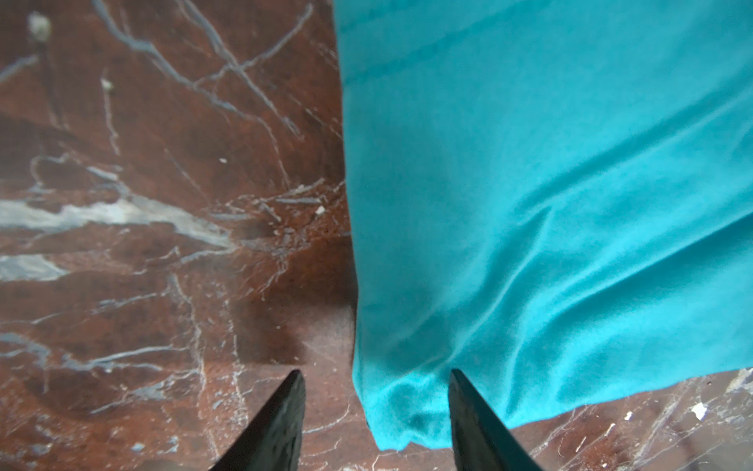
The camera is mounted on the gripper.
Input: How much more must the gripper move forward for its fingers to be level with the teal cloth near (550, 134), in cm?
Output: approx. 1.4cm
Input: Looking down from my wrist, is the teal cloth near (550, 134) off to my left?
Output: no
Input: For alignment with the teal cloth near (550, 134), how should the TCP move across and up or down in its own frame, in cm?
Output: 4.9cm to the right / 7.8cm up
